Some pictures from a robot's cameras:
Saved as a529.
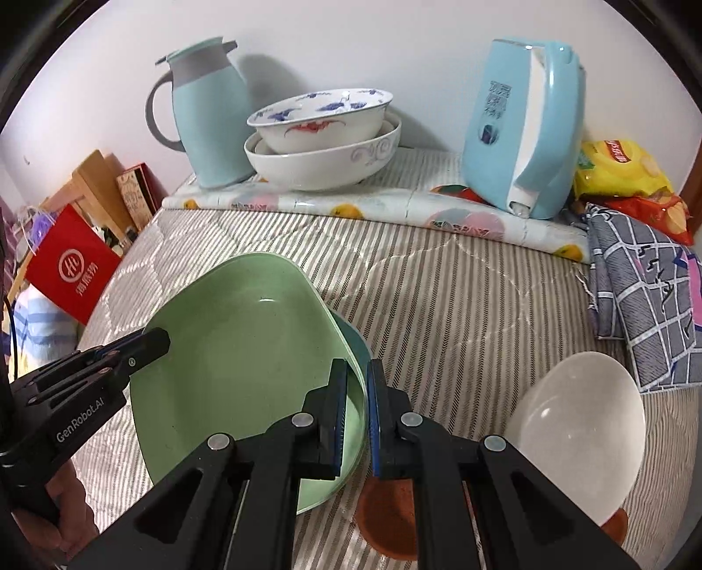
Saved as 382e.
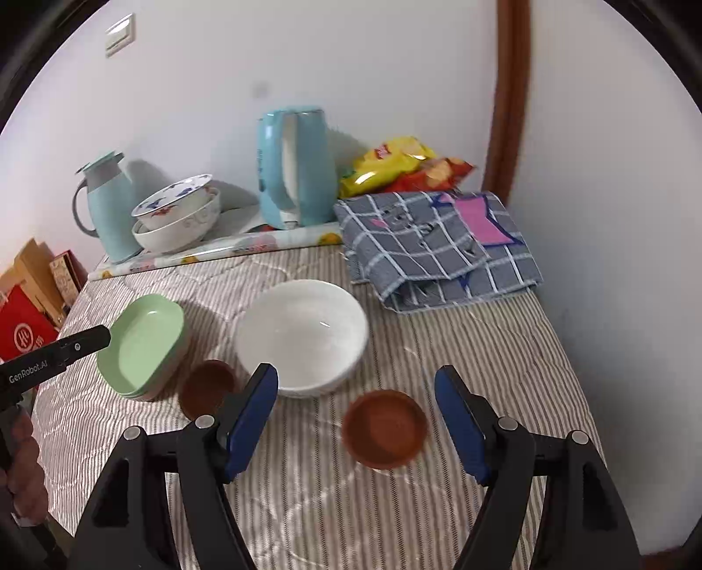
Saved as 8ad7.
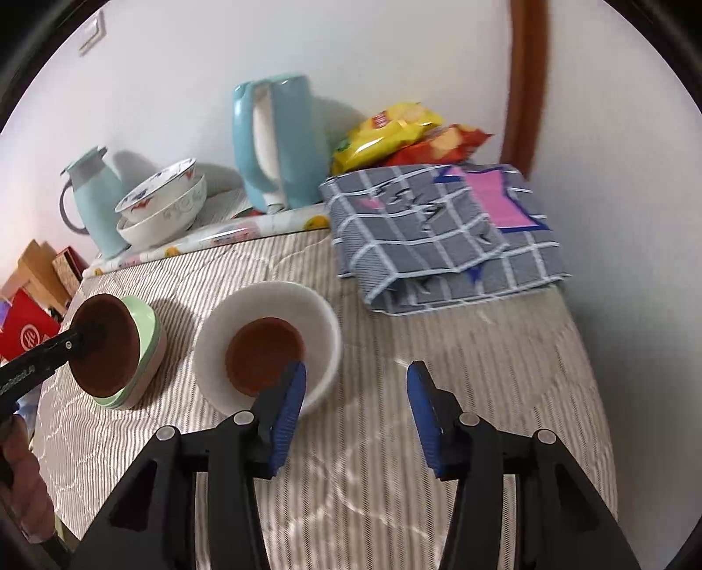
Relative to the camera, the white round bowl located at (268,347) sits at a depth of 211 millimetres.
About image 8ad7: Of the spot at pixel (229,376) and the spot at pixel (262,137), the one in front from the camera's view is the spot at pixel (229,376).
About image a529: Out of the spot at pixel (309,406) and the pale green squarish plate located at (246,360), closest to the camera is the spot at pixel (309,406).
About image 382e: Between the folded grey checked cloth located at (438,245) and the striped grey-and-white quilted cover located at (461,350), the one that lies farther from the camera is the folded grey checked cloth.
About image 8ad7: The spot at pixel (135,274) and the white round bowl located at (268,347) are 361 millimetres apart.
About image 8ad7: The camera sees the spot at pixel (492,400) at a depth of 203 millimetres.
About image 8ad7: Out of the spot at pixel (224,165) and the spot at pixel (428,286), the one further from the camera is the spot at pixel (224,165).
